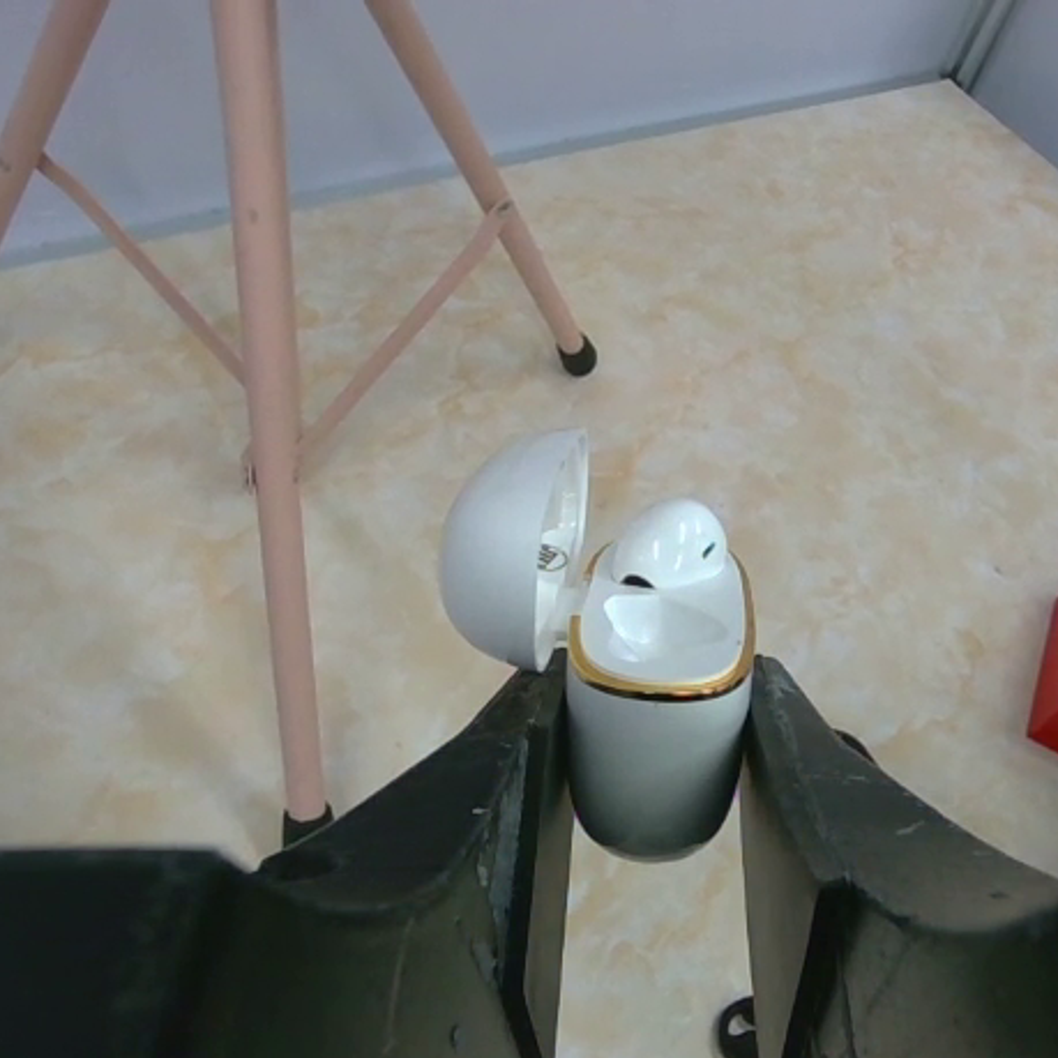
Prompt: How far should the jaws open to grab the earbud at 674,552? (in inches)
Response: 0.6 inches or so.

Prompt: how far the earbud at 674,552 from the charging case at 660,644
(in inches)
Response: About 0.5 inches.

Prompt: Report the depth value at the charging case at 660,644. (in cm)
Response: 11.3 centimetres, roughly.

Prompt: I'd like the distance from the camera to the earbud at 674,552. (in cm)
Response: Around 11.9 centimetres.

